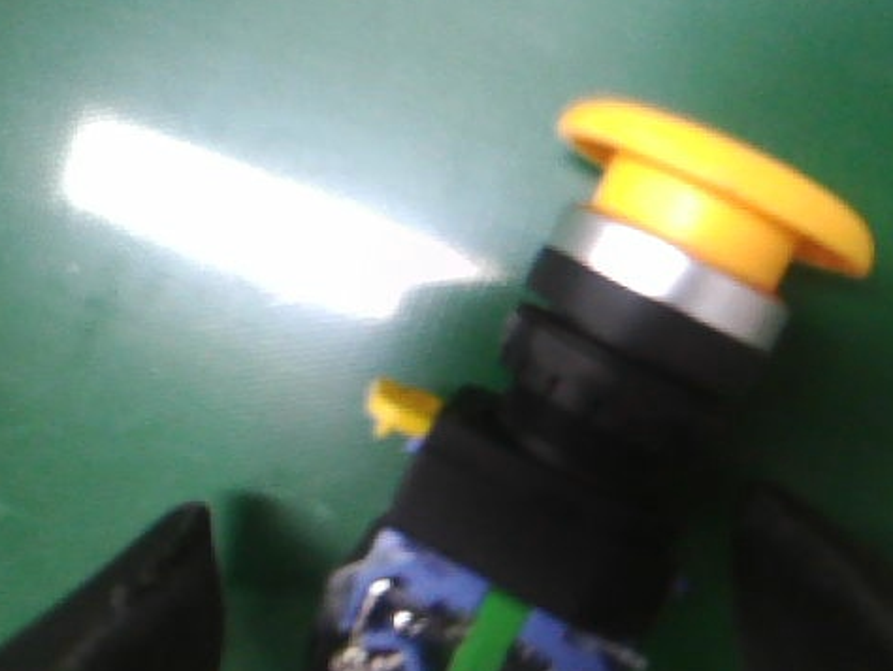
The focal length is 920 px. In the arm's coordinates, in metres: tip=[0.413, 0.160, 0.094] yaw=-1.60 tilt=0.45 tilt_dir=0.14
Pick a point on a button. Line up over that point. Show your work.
Button: pixel (630, 428)
Going straight down, the gripper lands at: (489, 566)
Offset right in the image ≈ 0.017 m
Offset up in the image ≈ 0.019 m
Image right, in the arm's axes = (cos(yaw), sin(yaw)) = (cos(-1.60), sin(-1.60)) = (-0.029, -1.000)
Image up, in the arm's axes = (-sin(yaw), cos(yaw)) = (1.000, -0.029)
Move = offset right * image right + offset up * image up = 0.017 * (-0.029, -1.000) + 0.019 * (1.000, -0.029) = (0.019, -0.018) m
Goal = tip + move = (0.413, 0.160) + (0.019, -0.018) = (0.432, 0.142) m
Length of the move = sqrt(0.019^2 + (-0.018)^2) = 0.026 m
Lined up already (within 0.02 m)? 0.026 >= 0.02, so no
